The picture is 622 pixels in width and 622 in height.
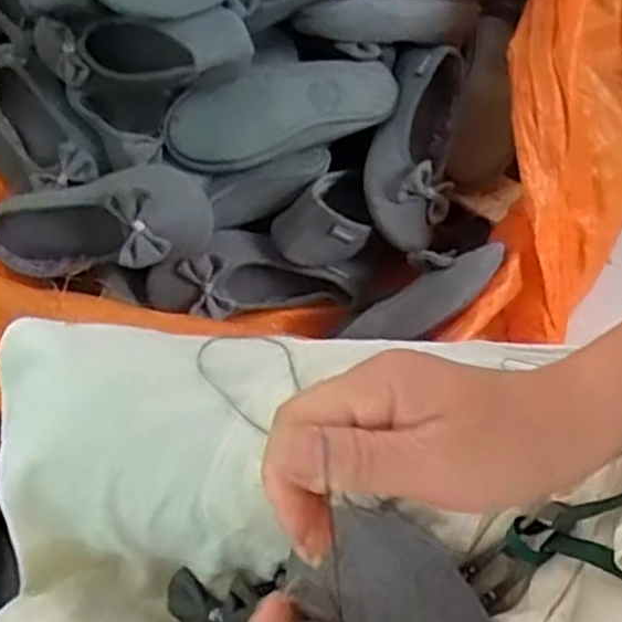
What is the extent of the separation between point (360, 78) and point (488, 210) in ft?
0.694

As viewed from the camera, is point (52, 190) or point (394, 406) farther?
point (52, 190)

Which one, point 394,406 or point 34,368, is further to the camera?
point 34,368

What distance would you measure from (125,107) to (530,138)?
0.464 m

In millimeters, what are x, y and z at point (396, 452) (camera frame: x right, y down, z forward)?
(29, 49, 270)

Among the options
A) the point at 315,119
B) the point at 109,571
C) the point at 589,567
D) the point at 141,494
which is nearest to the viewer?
the point at 589,567

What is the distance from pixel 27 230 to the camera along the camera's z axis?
822mm

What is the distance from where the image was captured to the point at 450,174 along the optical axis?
3.006 feet

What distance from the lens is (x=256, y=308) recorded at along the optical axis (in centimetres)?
85.5

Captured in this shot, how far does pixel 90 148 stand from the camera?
2.787 feet

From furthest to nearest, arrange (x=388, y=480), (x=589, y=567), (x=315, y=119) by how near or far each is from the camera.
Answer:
(x=315, y=119)
(x=589, y=567)
(x=388, y=480)

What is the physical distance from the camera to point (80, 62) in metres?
0.803

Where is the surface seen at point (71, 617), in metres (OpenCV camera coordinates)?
(-0.135, 0.173, 0.449)

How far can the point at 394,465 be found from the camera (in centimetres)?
26.9

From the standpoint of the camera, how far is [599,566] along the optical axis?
316 mm

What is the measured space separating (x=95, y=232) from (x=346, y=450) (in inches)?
24.26

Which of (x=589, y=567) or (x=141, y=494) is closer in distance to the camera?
(x=589, y=567)

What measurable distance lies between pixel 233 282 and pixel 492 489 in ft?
2.056

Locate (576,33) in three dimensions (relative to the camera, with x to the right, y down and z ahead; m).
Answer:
(0.249, -0.261, 0.728)

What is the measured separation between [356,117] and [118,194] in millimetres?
260

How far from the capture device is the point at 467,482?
0.268m

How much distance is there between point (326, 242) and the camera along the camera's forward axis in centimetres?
81.4

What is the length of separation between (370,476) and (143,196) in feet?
1.775
